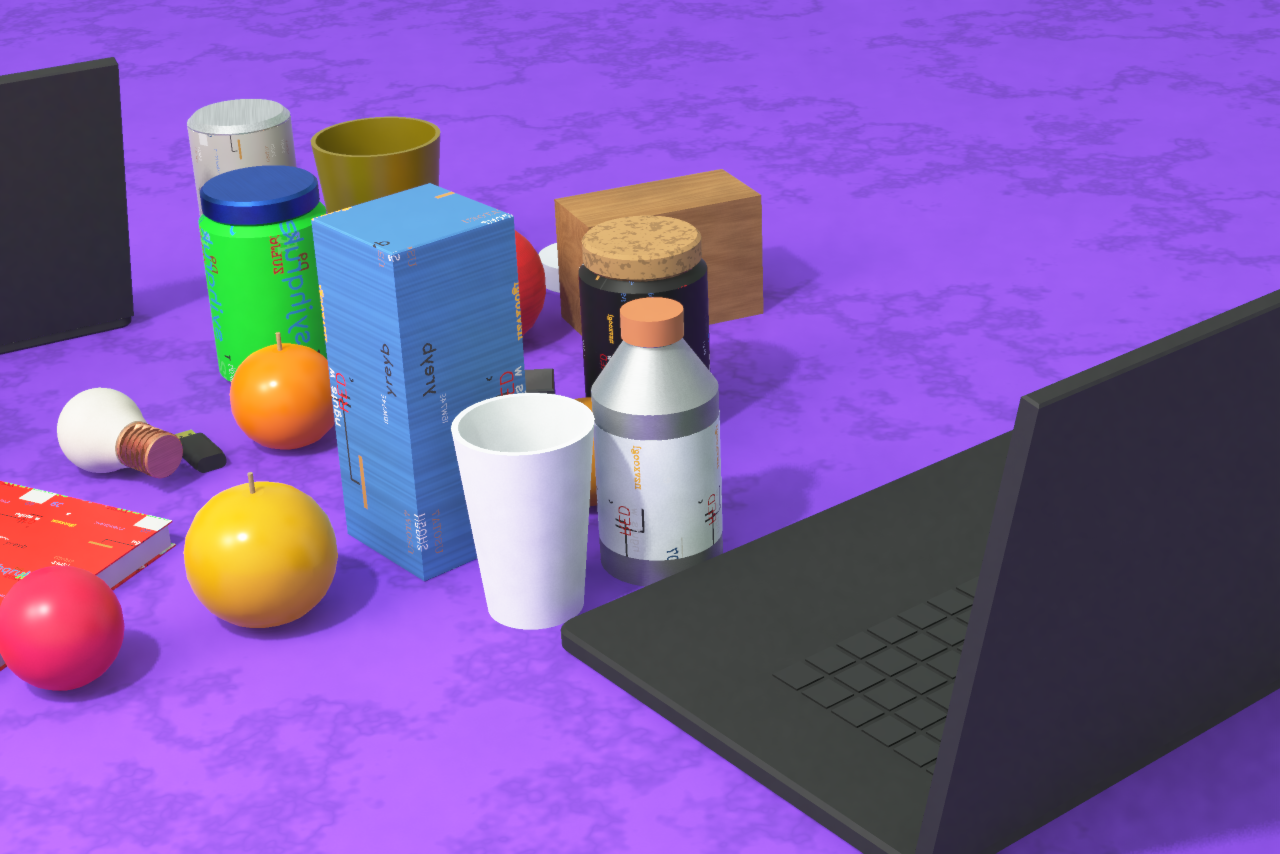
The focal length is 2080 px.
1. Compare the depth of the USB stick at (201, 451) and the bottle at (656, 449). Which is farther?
USB stick
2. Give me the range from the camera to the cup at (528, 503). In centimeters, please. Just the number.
94.7
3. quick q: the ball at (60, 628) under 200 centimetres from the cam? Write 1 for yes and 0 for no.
1
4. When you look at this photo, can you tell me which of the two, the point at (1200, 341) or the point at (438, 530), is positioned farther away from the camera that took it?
point at (438, 530)
